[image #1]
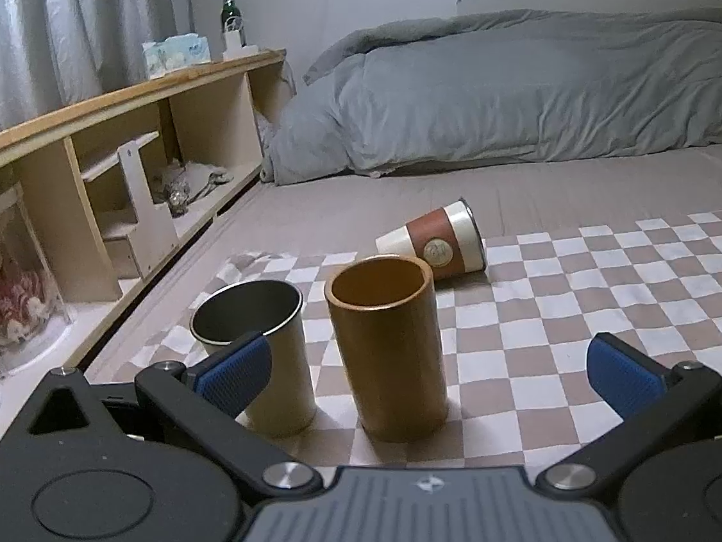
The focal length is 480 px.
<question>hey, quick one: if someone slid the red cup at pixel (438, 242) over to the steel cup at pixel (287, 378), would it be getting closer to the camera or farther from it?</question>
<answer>closer</answer>
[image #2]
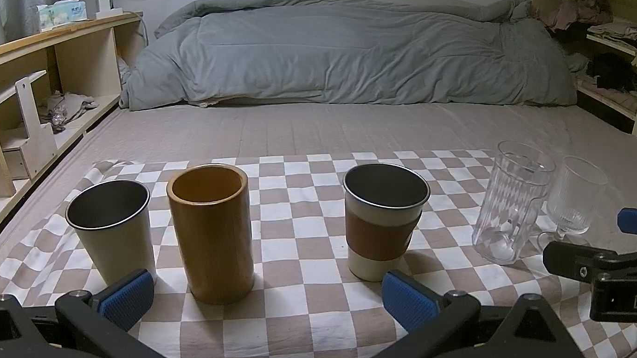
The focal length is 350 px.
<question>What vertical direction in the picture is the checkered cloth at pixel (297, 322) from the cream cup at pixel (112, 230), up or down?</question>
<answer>down</answer>
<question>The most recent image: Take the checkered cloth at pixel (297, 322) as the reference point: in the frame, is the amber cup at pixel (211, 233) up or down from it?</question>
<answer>up</answer>
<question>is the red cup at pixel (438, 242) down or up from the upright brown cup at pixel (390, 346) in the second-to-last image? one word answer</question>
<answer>up</answer>
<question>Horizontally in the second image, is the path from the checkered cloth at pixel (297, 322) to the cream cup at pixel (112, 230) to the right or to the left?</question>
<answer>left</answer>
